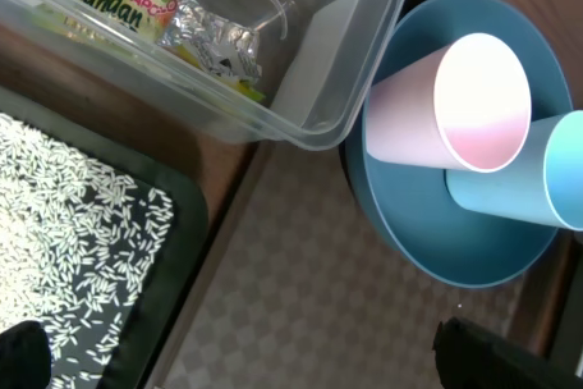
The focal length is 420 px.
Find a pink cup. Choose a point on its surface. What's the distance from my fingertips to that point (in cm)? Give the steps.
Where the fingertips would meet: at (235, 342), depth ≈ 9.5 cm
Pink cup: at (436, 119), depth ≈ 22.4 cm
Forward = object depth − fingertip depth = 22.4 − 9.5 = 12.9 cm
Right of the fingertips ≈ 10.7 cm
Down from the fingertips ≈ -7.5 cm
Straight-line distance = √(forward² + right² + down²) = √(12.9² + 10.7² + (-7.5)²) = 18.4 cm
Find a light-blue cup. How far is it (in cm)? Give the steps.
Pixel: (515, 196)
Opposite edges: (524, 221), (542, 119)
Size in pixels = √((542 − 524)² + (221 − 119)²) = 104 px
Real size ≈ 6.7 cm
Distance from the camera = focal length × real size ÷ size in pixels = 420 × 6.7 ÷ 104 = 27.1 cm
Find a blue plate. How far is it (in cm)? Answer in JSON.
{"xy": [471, 247], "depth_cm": 31.9}
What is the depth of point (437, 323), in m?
0.332
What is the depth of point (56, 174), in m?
0.231
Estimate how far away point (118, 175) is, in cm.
24.3
